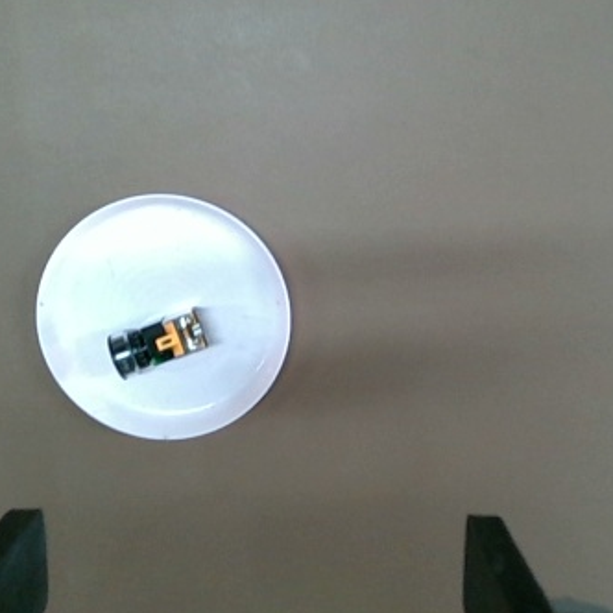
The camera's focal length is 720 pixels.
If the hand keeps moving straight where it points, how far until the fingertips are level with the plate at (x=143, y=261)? approx. 37.5 centimeters
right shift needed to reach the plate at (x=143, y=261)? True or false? false
